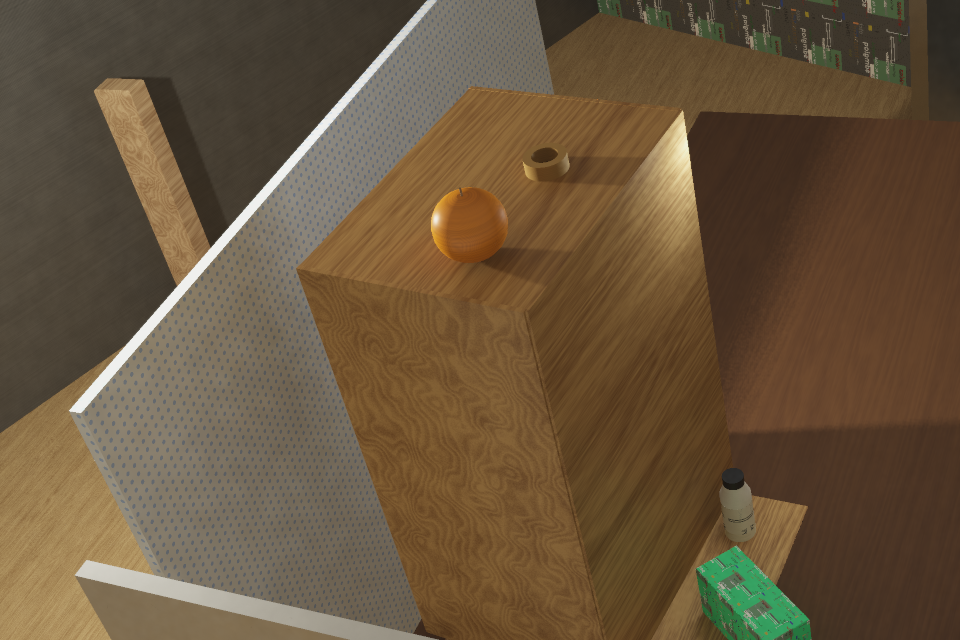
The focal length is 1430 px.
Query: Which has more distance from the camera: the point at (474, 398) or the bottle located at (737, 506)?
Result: bottle located at (737, 506)
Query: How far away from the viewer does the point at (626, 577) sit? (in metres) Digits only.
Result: 1.80
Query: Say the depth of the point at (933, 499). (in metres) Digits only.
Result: 2.00
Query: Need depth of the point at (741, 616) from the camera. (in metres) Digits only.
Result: 1.80
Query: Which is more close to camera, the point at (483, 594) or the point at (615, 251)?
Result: point at (615, 251)
